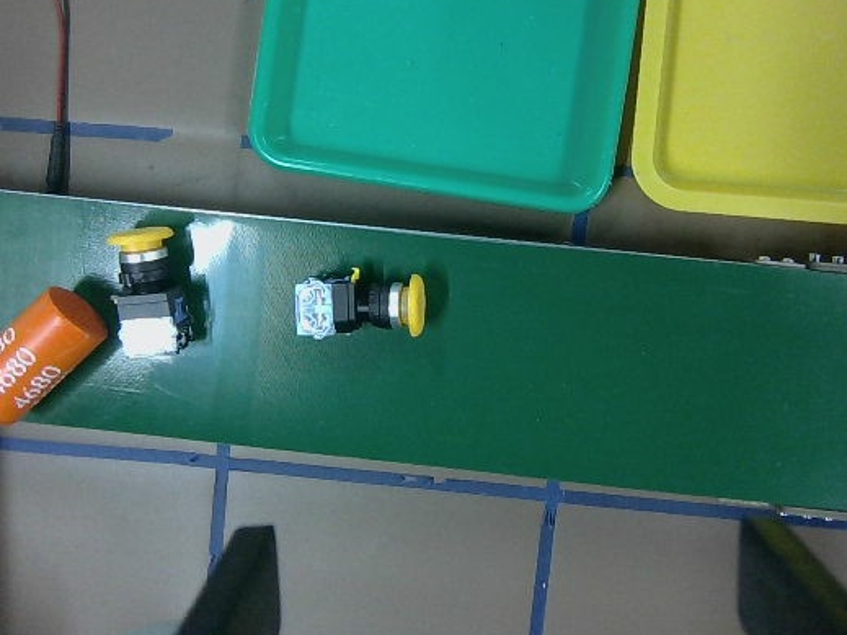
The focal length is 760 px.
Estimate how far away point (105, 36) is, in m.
0.553
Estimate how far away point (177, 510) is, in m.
0.567
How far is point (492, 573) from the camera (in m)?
0.559
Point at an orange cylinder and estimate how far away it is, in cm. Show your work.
Pixel: (46, 341)
Edge pixels: (4, 330), (55, 385)
Apparent size = sqrt((55 - 4)^2 + (385 - 330)^2) = 75 px
Actual size: about 4.6 cm
Distance = focal length * actual size / apparent size = 760 * 4.6 / 75 = 46.6 cm
